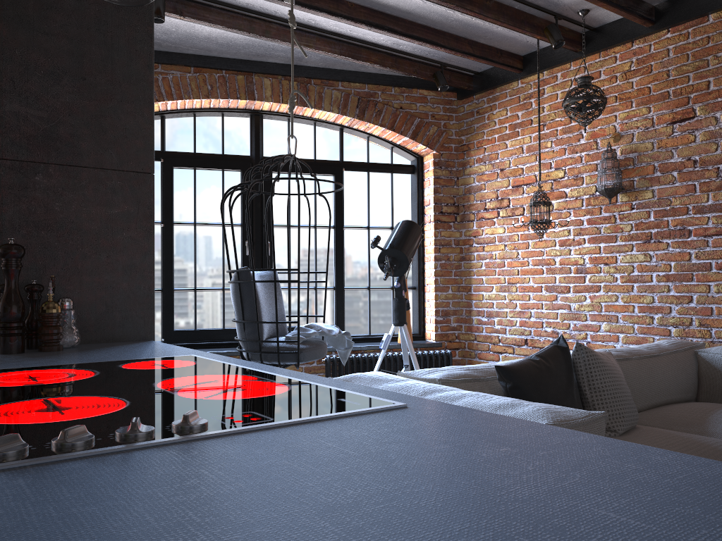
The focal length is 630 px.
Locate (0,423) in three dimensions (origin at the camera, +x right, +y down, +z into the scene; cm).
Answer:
(-42, 17, 72)

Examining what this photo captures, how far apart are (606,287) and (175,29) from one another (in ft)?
11.1

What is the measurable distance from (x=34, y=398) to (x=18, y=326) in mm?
735

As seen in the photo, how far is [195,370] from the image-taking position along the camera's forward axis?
1.16m

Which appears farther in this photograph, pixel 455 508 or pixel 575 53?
pixel 575 53

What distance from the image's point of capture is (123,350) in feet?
5.17

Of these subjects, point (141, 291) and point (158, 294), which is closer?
point (141, 291)

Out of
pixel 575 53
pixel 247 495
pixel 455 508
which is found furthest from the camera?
pixel 575 53

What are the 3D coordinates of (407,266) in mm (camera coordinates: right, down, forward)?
(312, -53, 4156)

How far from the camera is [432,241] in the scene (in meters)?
5.28

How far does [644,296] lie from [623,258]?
287 mm

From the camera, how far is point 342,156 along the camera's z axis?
5.30 metres

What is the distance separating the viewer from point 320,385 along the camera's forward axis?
3.19 ft

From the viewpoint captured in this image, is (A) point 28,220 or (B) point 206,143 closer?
(A) point 28,220

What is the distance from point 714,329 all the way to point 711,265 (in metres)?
0.37

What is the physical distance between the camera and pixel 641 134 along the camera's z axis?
400 centimetres

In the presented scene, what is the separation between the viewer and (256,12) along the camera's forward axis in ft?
12.9

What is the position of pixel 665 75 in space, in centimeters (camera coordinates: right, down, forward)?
(189, -123, 387)

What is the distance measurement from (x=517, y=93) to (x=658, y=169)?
1341mm

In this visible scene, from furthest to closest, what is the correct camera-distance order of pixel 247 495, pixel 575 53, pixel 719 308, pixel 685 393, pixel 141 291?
pixel 575 53, pixel 719 308, pixel 685 393, pixel 141 291, pixel 247 495

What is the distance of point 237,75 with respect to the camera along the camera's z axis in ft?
15.5

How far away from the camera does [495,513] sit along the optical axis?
0.43 m

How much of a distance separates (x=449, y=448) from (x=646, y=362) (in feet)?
9.42
